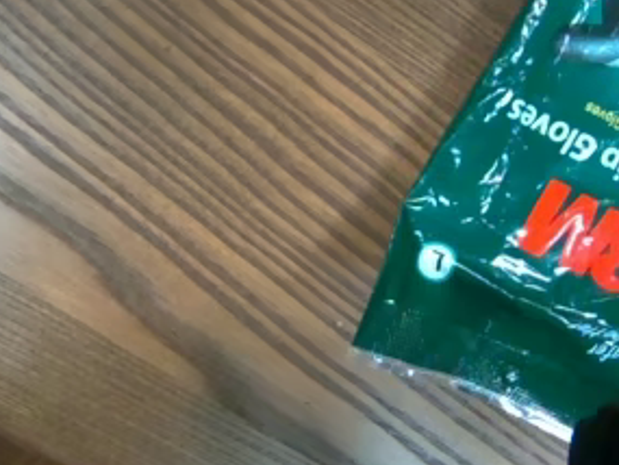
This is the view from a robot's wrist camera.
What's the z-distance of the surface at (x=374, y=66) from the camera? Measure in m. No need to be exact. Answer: 0.26 meters
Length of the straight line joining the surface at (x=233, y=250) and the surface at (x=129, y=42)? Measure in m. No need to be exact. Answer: 0.09 meters
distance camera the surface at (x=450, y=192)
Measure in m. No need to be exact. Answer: 0.26 meters
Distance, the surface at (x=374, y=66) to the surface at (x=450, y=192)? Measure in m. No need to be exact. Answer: 0.05 meters
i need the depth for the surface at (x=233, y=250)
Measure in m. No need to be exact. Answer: 0.28 meters
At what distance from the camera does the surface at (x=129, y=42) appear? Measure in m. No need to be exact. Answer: 0.24 meters
